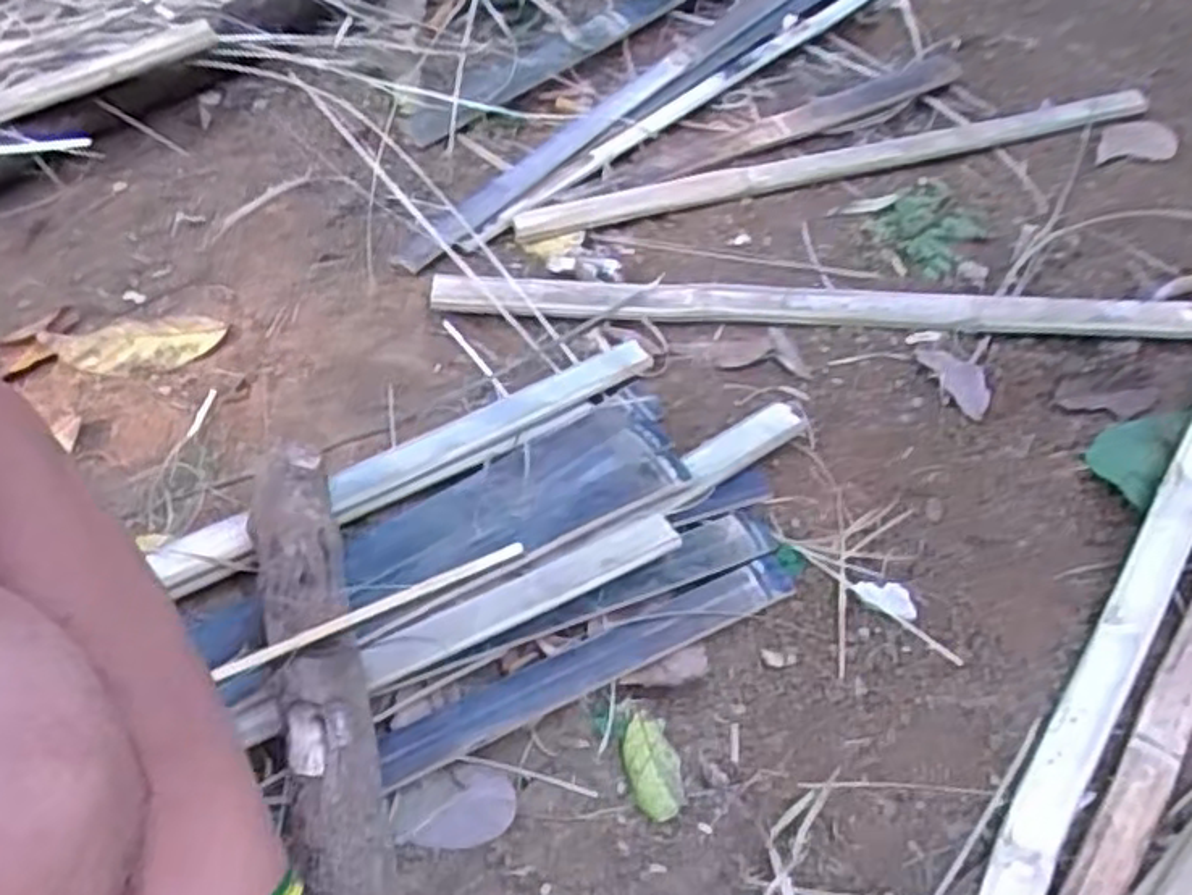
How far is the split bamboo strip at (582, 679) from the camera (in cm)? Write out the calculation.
Opposite edges: (383, 767), (785, 569)
True size ≈ 27.3 cm
Apparent size = √((785 − 383)² + (767 − 569)²) = 448 px
Focal length ≈ 1020 px
Depth = focal length × true size ÷ apparent size = 1020 × 27.3 ÷ 448 = 62.2 cm
